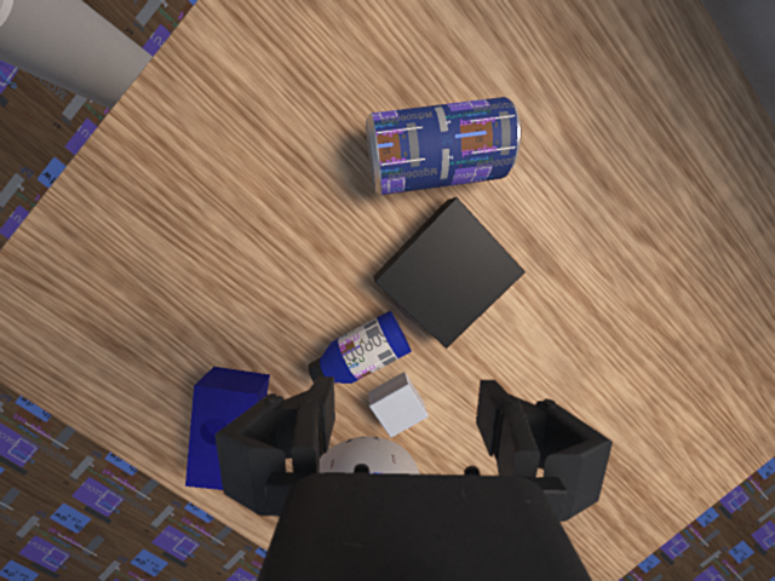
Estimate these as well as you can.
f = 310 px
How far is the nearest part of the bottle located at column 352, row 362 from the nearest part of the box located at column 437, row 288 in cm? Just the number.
1.2
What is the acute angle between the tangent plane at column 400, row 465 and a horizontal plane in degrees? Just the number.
88
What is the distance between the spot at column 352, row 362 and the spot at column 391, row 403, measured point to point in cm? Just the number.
7.1
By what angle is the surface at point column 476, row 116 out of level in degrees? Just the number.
25
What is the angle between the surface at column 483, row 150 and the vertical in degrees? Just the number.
68
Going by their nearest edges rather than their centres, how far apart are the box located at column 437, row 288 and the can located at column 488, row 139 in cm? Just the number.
1.0
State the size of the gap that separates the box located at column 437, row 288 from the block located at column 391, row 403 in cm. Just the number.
5.5
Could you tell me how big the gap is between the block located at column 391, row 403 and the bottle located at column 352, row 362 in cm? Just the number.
3.0
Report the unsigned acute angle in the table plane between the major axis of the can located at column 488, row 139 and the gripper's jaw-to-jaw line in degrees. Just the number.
9
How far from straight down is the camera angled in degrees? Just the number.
13
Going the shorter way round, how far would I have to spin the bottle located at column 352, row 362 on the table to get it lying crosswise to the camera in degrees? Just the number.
28
